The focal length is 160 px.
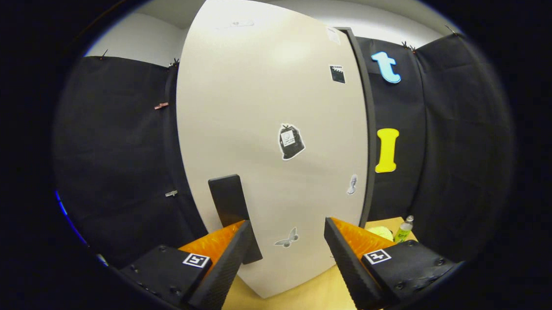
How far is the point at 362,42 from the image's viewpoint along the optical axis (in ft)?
2.247

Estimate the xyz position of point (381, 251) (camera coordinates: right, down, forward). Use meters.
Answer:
(0.060, 0.065, 0.061)

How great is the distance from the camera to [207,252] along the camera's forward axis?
80mm

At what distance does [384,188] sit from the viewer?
33.33 inches

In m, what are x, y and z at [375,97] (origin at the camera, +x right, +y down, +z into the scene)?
(0.584, -0.392, 0.760)

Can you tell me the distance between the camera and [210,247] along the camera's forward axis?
0.087 metres

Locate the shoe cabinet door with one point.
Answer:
(263,133)

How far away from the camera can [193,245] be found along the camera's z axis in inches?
3.32

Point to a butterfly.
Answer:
(287, 241)

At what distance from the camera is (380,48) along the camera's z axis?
25.88 inches

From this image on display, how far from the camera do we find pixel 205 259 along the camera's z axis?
0.215ft

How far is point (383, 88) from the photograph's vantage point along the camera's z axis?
73.1 centimetres
